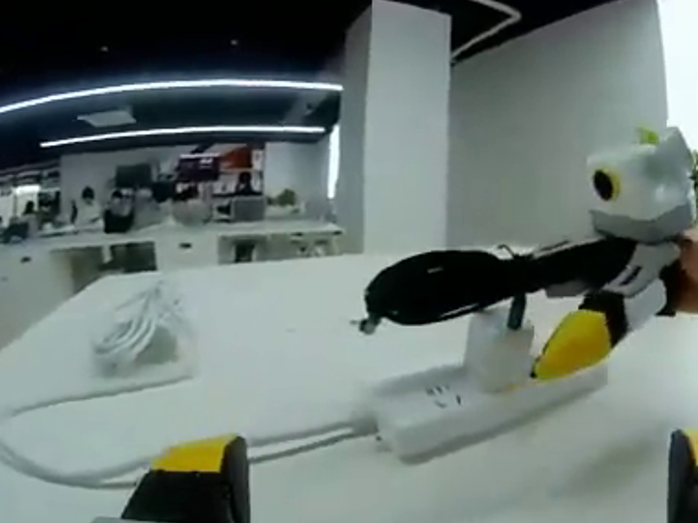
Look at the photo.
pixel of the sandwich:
no sandwich in view
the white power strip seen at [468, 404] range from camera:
9.2 inches
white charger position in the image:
[496, 345]
